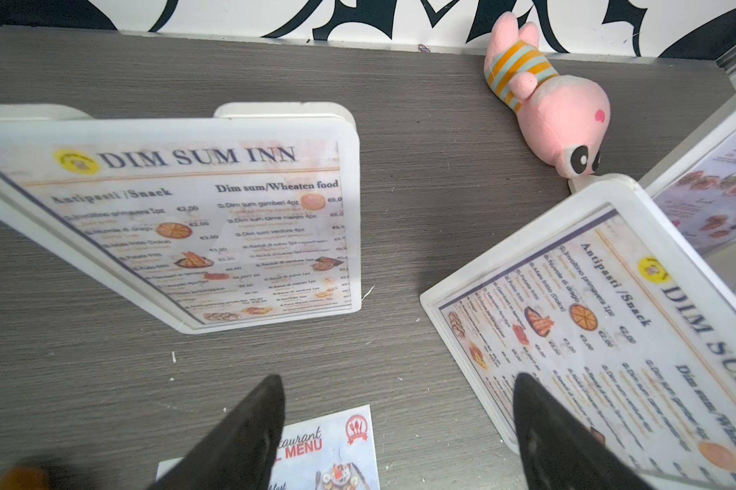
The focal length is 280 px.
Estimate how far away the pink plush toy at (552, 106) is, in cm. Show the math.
Real size ≈ 18.5 cm
Edges: (488, 45), (598, 149)
Size in the image = √((598 - 488)² + (149 - 45)²) = 151 px
Depth = focal length · real size / size in the image = 280 · 18.5 / 151 = 34.3 cm
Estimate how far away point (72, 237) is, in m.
0.150
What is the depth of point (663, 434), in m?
0.160
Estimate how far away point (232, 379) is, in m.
0.264
